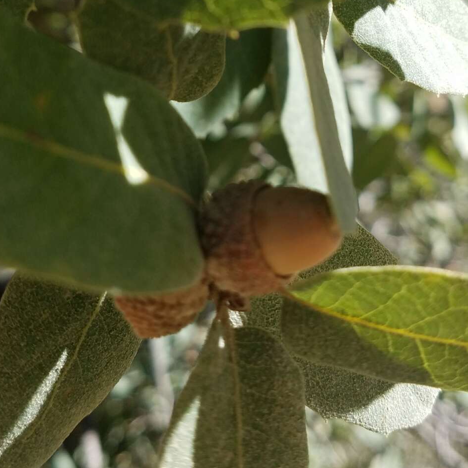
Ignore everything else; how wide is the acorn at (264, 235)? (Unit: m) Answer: Maybe 0.012 metres.
